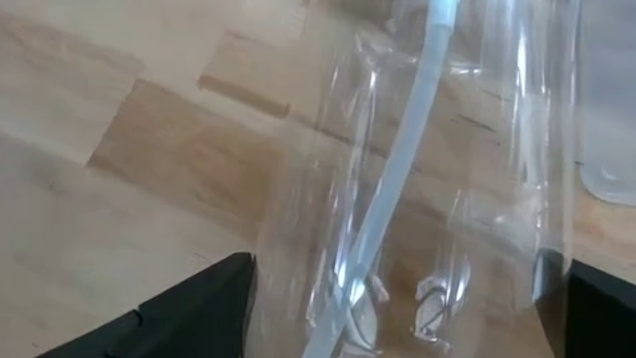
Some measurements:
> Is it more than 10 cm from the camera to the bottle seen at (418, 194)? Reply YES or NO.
YES.
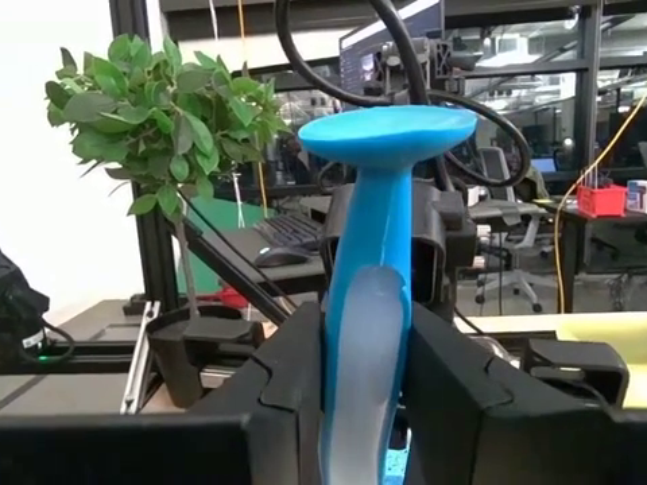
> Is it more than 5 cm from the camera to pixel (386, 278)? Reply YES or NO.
YES.
